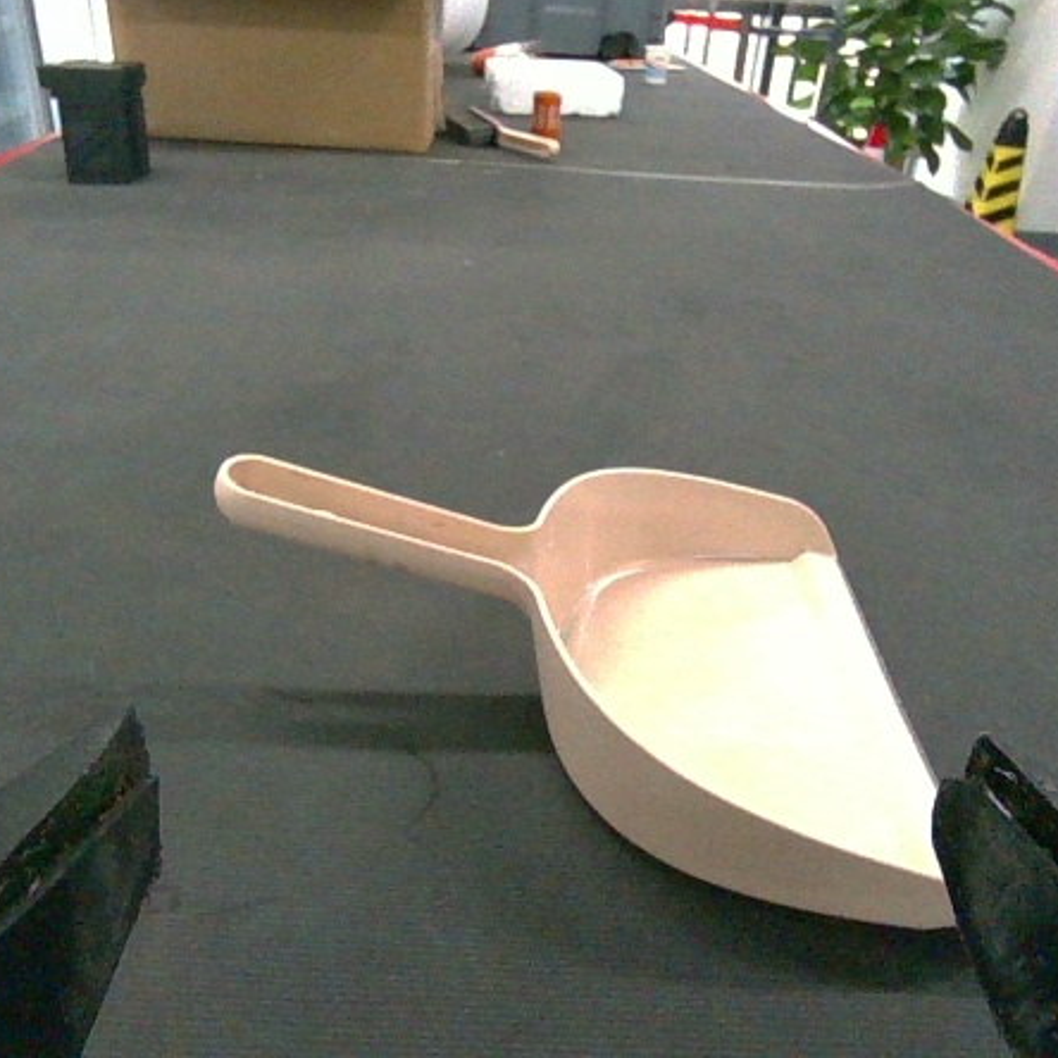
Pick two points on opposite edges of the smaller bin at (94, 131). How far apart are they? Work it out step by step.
Real size ≈ 14.7 cm
Edge pixels: (91, 63), (97, 182)
Size in pixels = √((97 - 91)² + (182 - 63)²) = 119 px
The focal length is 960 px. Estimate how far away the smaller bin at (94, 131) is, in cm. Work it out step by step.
Depth = focal length · real size / size in pixels = 960 · 14.7 / 119 = 118.6 cm
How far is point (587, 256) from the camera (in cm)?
101.1
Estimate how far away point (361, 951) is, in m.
0.30
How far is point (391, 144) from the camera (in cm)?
148.2
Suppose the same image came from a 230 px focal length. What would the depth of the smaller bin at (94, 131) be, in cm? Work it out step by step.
Depth = focal length · real size / size in pixels = 230 · 14.7 / 119 = 28.4 cm
